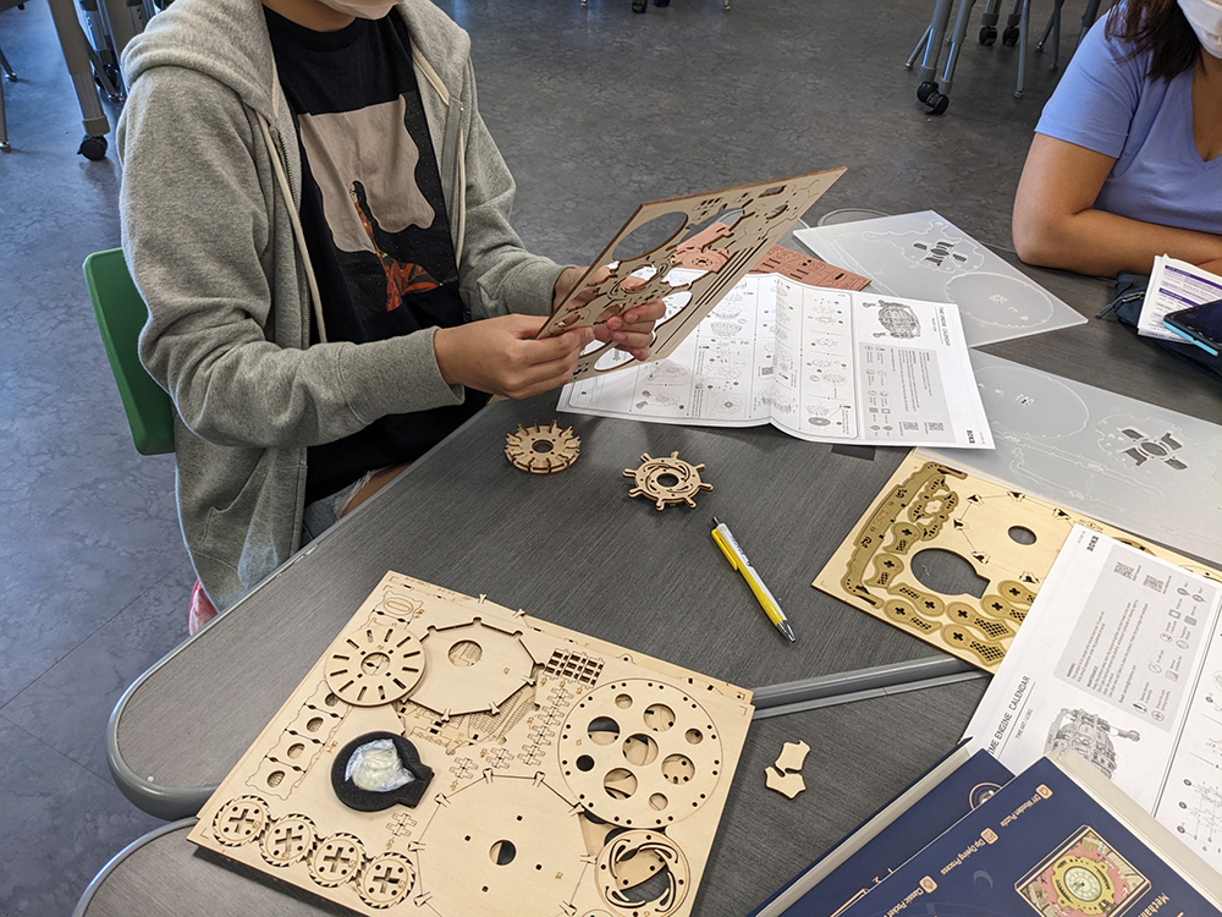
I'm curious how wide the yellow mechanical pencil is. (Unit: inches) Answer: 0.4 inches
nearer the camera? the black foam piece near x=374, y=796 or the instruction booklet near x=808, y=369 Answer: the black foam piece
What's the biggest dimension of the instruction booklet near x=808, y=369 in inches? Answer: 15.9 inches
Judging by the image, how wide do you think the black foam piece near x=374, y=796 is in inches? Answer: 2.7 inches
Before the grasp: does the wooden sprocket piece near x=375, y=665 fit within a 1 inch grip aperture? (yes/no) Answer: no
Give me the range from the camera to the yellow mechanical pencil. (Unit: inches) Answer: 35.8 inches
